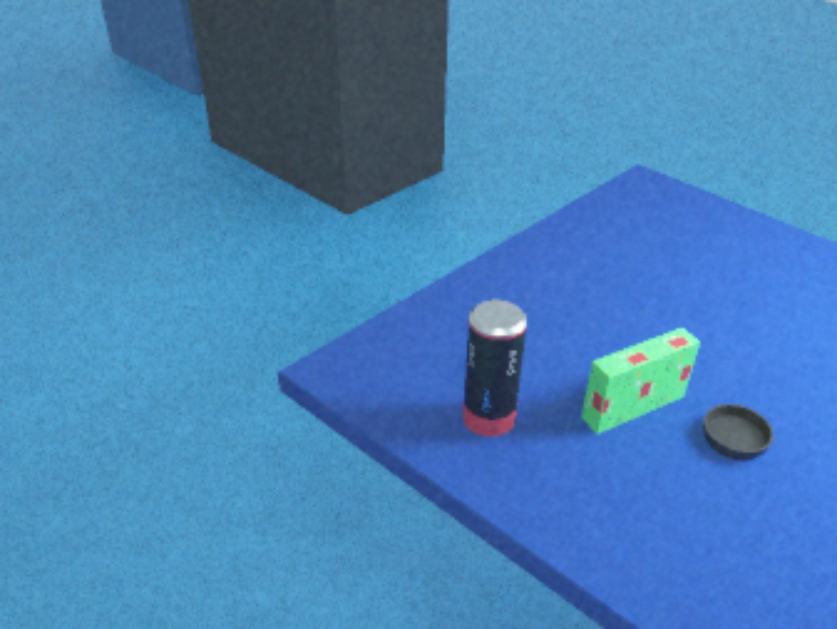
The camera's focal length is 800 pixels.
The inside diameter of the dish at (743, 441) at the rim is 6.3cm.
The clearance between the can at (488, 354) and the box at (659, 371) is 6.9cm.
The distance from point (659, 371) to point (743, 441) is 11.1cm.
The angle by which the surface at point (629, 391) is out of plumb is 0 degrees.
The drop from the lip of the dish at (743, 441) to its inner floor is 1.2cm.
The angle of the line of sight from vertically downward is 53 degrees.
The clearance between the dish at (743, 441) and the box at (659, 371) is 3.8cm.
